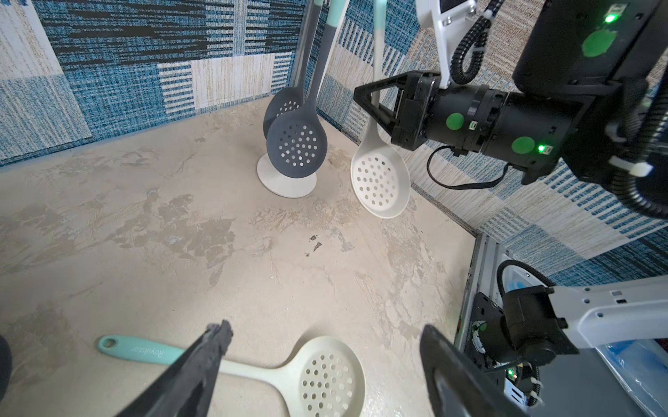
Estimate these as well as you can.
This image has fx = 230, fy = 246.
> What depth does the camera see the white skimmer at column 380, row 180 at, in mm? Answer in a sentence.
From the lens, the white skimmer at column 380, row 180 is about 319 mm away.
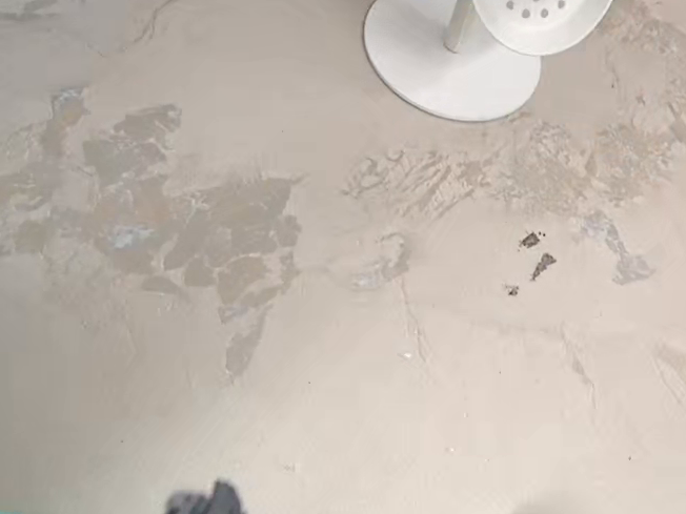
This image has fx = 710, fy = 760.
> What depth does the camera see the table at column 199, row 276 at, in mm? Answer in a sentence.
From the lens, the table at column 199, row 276 is about 425 mm away.
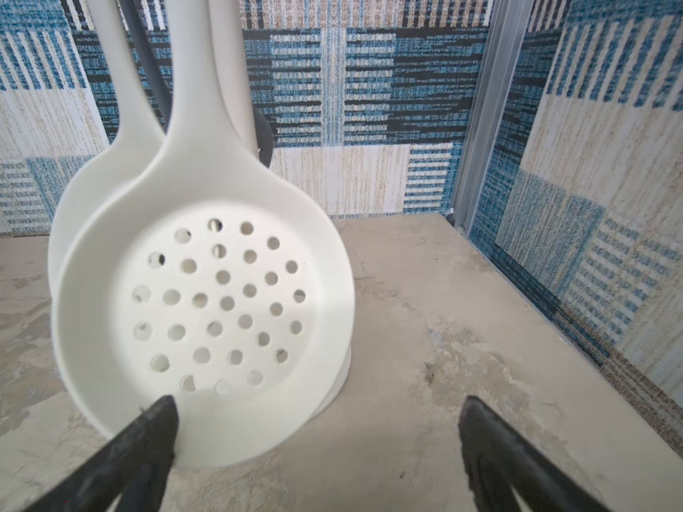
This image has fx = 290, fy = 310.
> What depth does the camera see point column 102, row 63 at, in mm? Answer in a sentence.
From the lens, point column 102, row 63 is about 360 mm away.
